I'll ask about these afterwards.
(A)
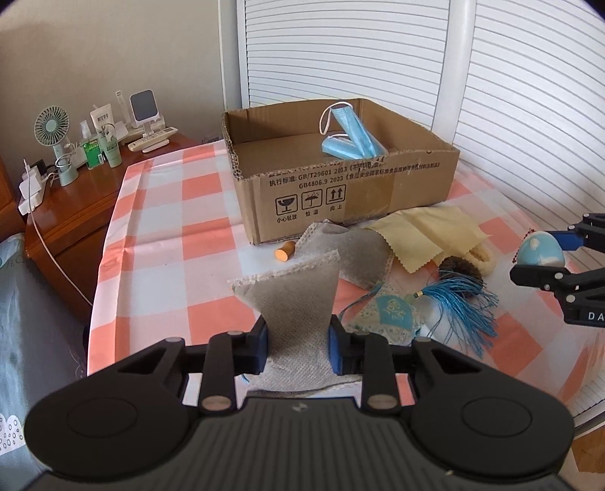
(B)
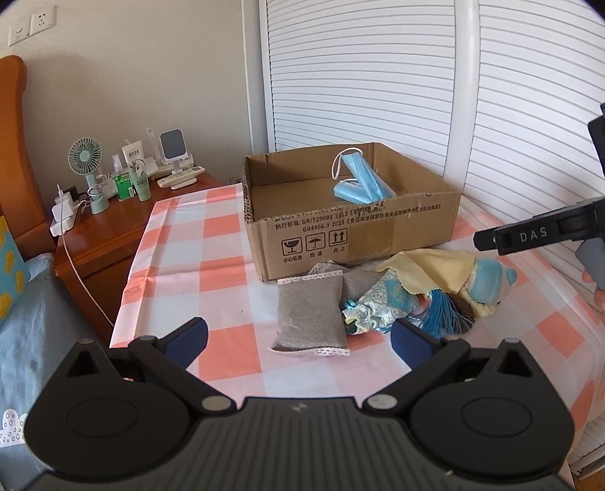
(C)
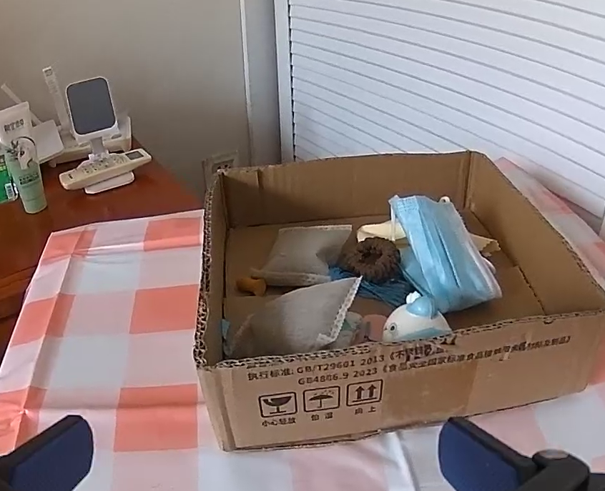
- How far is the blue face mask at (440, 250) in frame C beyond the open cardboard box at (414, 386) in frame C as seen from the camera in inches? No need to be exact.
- 3 inches
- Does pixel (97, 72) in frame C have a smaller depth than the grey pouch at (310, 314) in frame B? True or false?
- false
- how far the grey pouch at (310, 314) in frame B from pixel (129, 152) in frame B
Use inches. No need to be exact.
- 23 inches
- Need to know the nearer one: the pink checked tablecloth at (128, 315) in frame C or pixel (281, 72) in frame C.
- the pink checked tablecloth at (128, 315) in frame C
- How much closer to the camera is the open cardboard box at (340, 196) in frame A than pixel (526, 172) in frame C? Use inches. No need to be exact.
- 13 inches
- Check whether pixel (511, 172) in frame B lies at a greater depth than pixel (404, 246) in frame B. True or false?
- true
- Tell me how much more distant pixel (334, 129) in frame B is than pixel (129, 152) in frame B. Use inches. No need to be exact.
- 8 inches
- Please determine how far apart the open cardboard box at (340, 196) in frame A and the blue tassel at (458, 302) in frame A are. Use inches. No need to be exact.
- 5 inches
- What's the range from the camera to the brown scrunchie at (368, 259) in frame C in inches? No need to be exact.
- 16 inches
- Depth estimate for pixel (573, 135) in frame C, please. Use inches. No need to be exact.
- 20 inches
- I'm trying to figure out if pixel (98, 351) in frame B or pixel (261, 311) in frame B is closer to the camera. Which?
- pixel (98, 351) in frame B
